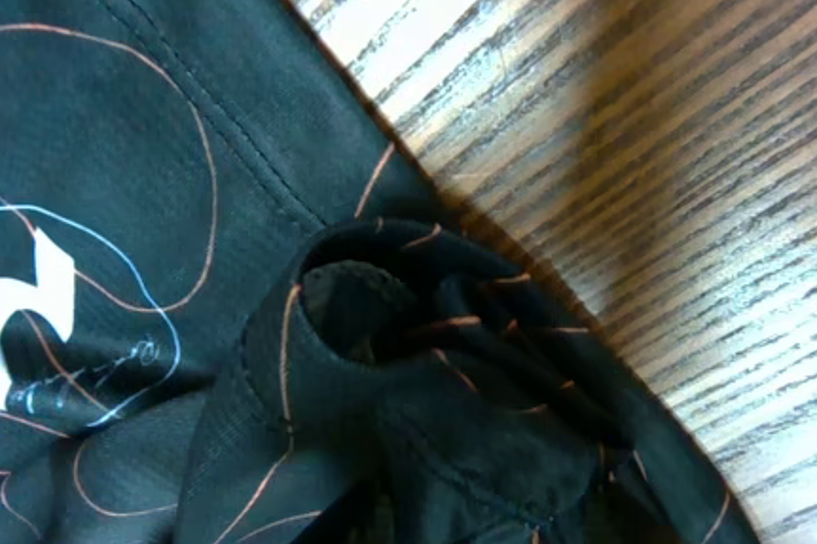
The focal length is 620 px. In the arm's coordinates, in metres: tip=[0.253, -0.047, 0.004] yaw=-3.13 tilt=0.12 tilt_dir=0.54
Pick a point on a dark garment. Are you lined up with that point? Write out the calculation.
Dark garment: at (222, 366)
Spot straight below the gripper: (487, 490)
Offset right in the image ~ -0.047 m
Offset up in the image ~ 0.014 m
Image right, in the arm's axes = (cos(yaw), sin(yaw)) = (cos(-3.13), sin(-3.13)) = (-1.000, -0.012)
Image up, in the arm's axes = (-sin(yaw), cos(yaw)) = (0.012, -1.000)
Move = offset right * image right + offset up * image up = -0.047 * (-1.000, -0.012) + 0.014 * (0.012, -1.000) = (0.047, -0.013) m
Goal = tip + move = (0.253, -0.047) + (0.047, -0.013) = (0.300, -0.060) m
Distance to move = sqrt(0.047**2 + (-0.013)**2) = 0.049 m
Lined up (within 0.02 m)? 0.049 >= 0.02, so no
